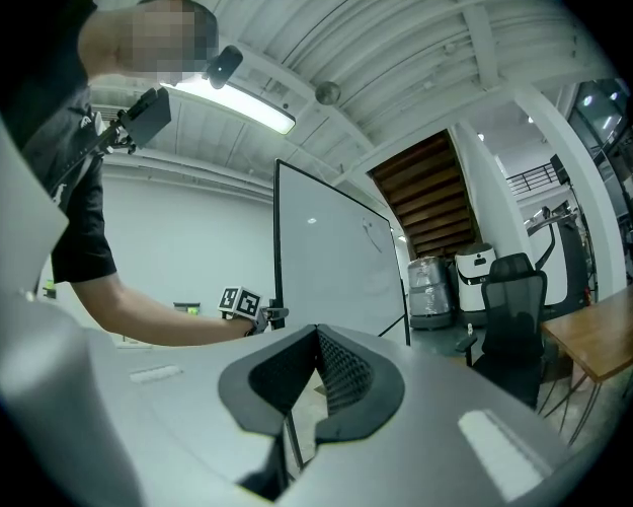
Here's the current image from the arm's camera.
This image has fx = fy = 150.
<question>distance the whiteboard near (335, 266) and point (370, 216)</question>
<answer>0.62 m.</answer>
<question>camera to the whiteboard near (335, 266) distance pls</question>
<answer>0.68 m.</answer>
<question>depth of point (389, 243)</question>
<answer>1.24 m.</answer>
<question>Can you tell how far point (370, 216) is from the camera?</question>
<answer>1.10 m.</answer>
<question>Estimate, in the real 3D scene, the distance from point (220, 225) to point (290, 152).</question>
<answer>1.33 m.</answer>
